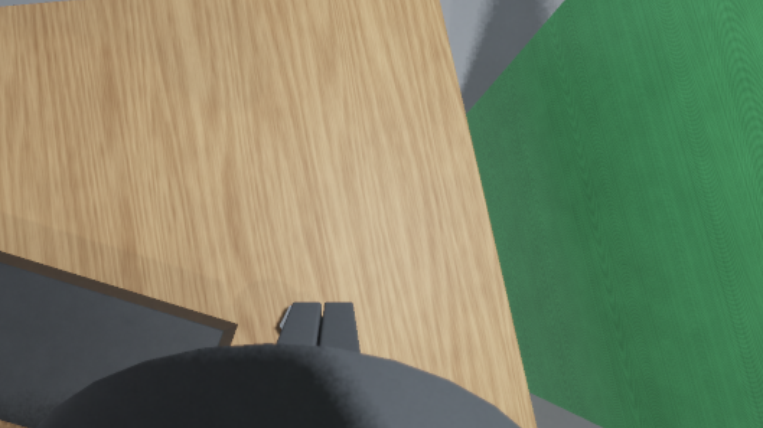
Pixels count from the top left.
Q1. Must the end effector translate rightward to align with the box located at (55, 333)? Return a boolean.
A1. false

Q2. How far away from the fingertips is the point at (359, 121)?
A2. approx. 15.1 inches

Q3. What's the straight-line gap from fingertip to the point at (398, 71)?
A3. approx. 16.9 inches

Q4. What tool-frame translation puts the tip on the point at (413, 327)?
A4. 2.8 inches to the right / 8.2 inches down / 10.3 inches forward

